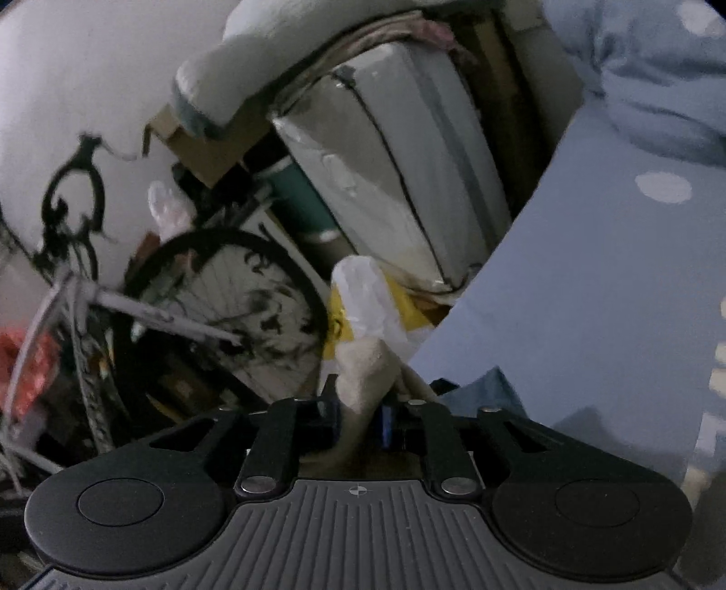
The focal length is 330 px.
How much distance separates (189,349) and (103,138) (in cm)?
92.7

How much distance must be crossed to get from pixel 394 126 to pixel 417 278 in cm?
34.9

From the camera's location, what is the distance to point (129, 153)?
3.221ft

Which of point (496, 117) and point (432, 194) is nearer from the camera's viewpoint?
point (432, 194)

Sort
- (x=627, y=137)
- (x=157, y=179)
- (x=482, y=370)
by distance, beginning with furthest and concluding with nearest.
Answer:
(x=157, y=179) > (x=627, y=137) > (x=482, y=370)

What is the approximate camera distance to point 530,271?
35.3cm

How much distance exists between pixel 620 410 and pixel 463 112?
2.049 ft

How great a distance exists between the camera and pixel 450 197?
24.79 inches

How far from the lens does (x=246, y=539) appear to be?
43 mm

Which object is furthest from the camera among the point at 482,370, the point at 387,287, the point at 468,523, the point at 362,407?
the point at 387,287

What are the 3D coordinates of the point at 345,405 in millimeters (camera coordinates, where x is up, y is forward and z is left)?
(-29, 98, 4)

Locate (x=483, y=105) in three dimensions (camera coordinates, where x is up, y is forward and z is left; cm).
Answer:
(52.2, 74.0, -32.5)

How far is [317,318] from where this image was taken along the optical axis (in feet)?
3.070

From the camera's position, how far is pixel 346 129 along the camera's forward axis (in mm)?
589

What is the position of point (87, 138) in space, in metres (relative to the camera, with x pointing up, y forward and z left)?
(0.325, 0.446, 0.527)

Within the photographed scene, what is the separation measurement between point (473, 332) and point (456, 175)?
0.404 metres

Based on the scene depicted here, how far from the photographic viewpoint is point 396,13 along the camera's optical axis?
0.499 m

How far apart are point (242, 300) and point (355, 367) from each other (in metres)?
0.782

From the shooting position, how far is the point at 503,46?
0.644 metres

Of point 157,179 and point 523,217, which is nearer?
point 523,217

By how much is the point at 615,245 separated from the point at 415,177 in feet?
1.272

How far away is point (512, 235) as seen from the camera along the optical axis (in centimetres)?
40.8

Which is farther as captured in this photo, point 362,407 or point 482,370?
point 482,370
